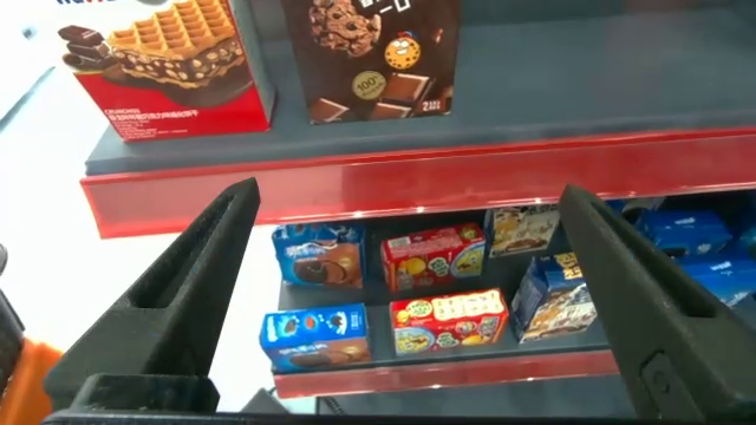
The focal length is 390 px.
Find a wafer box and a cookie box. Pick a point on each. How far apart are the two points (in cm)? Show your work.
Wafer box: at (160, 59), depth ≈ 18.4 cm
Cookie box: at (372, 53), depth ≈ 19.1 cm
Offset in the image plane ≈ 10.3 cm
Depth offset = 19.1 - 18.4 = 0.7 cm
Distance = √(offset in the image plane² + depth offset²) = √(10.3² + 0.7²) = 10.3 cm
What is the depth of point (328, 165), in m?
0.207
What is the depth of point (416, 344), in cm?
48.2
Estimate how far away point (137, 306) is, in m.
0.079
